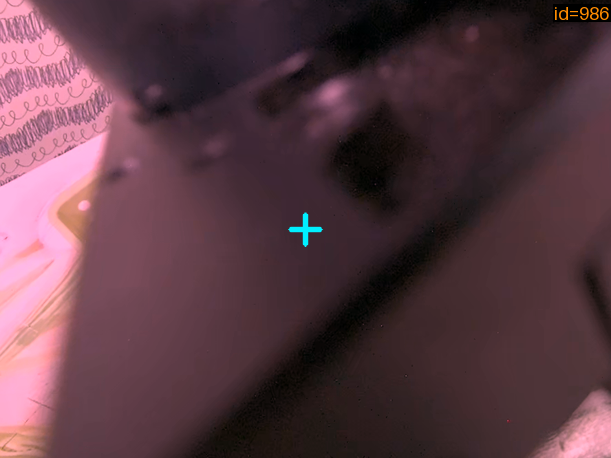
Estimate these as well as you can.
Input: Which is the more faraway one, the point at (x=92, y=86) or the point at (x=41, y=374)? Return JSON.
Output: {"estimate": "point at (x=92, y=86)"}
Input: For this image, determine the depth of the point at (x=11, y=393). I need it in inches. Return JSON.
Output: {"estimate_in": 17.3}
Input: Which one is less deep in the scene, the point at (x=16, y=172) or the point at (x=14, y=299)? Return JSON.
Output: {"estimate": "point at (x=14, y=299)"}
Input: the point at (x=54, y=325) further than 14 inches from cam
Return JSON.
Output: {"estimate": true}
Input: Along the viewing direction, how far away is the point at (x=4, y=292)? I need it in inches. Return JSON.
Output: {"estimate_in": 19.4}
